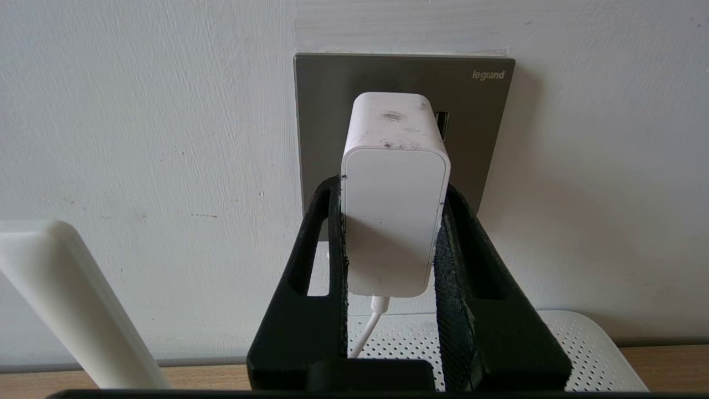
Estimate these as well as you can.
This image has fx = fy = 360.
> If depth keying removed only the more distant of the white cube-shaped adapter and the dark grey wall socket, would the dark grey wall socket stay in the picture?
no
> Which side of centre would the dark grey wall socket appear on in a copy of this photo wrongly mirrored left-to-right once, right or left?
left
